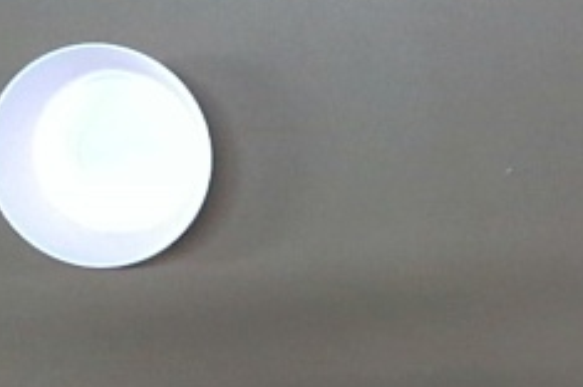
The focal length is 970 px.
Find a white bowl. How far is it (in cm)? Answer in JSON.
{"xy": [100, 145], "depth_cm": 55.3}
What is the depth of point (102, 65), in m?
0.537
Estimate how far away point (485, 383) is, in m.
0.584
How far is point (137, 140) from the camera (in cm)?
55.3
